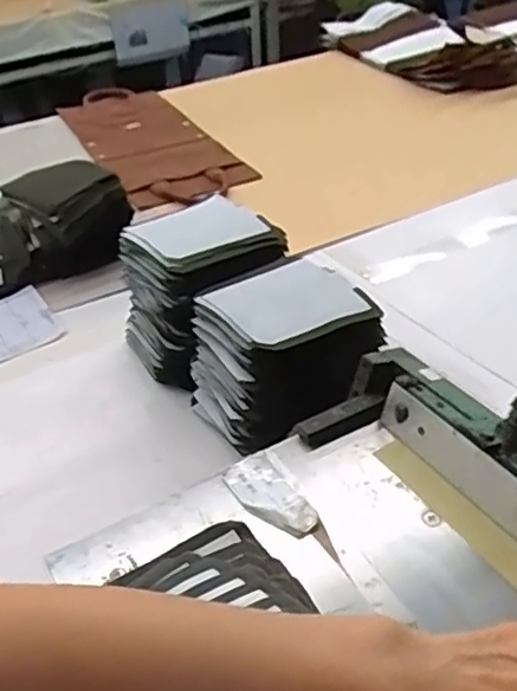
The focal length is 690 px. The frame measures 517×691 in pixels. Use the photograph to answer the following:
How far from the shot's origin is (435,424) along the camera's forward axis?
51.9 centimetres

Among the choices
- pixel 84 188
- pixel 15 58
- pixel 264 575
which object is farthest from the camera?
pixel 15 58

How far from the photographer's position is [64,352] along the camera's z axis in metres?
0.847

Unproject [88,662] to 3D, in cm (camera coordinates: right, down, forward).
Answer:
(-7.1, 13.2, 28.1)

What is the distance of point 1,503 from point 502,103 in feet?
3.991

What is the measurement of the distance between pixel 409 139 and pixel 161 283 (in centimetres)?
90.2

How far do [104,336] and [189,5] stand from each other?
1.757m

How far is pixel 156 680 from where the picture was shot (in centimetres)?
28.8

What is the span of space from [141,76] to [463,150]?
1378 mm

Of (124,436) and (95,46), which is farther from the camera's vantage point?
(95,46)

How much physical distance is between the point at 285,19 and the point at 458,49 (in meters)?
1.146

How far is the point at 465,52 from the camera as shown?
1.410 meters

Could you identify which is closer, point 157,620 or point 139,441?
point 157,620

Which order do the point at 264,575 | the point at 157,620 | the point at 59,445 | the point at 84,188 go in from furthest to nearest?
the point at 84,188
the point at 59,445
the point at 264,575
the point at 157,620

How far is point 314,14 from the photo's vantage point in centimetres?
228.8

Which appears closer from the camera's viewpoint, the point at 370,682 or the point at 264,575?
the point at 370,682

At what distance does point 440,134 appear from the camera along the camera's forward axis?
1.428 m

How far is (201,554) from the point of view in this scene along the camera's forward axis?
1.502 feet

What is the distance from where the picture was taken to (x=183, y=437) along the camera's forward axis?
757mm

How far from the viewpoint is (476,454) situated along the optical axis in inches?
19.15

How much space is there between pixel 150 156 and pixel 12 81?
43.81 inches

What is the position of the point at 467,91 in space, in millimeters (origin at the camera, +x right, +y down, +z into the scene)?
(424, -514, 1441)

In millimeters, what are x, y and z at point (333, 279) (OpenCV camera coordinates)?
(73, -64, 689)
